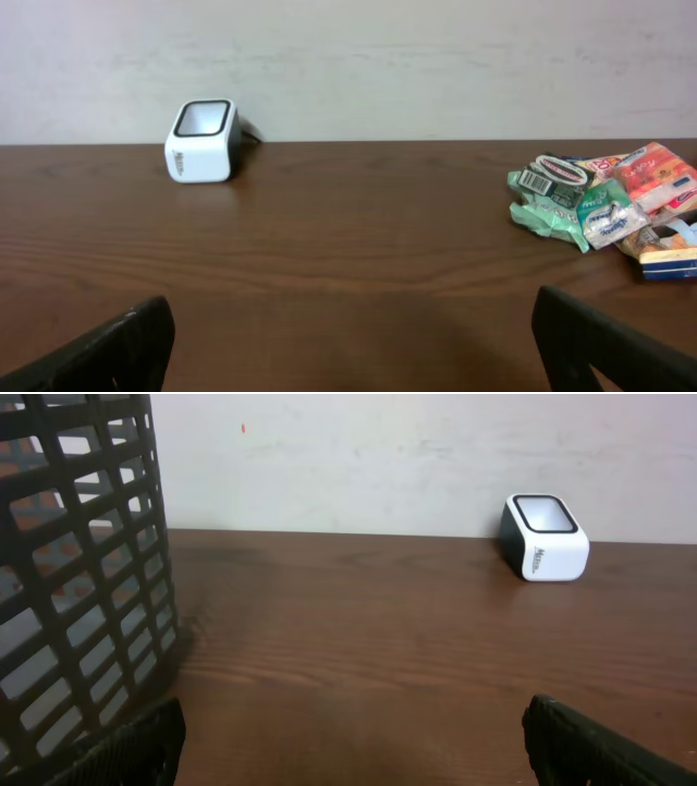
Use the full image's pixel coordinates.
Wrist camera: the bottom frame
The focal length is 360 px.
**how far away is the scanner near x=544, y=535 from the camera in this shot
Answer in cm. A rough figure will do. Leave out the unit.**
46

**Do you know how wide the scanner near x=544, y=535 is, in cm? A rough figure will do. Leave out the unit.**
13

